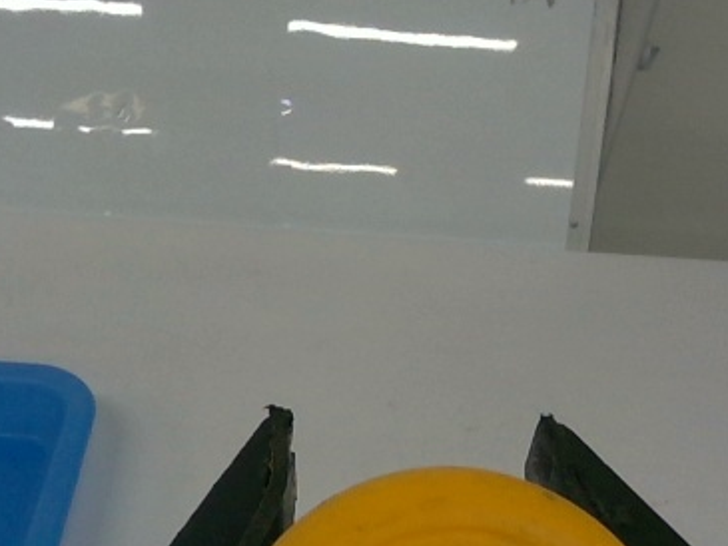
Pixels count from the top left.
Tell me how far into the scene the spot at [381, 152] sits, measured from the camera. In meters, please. around 0.611 meters
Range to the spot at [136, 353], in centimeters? around 45.6 centimeters
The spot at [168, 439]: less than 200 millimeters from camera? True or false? false
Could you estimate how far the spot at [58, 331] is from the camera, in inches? around 18.2 inches
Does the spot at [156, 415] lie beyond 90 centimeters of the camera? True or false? false
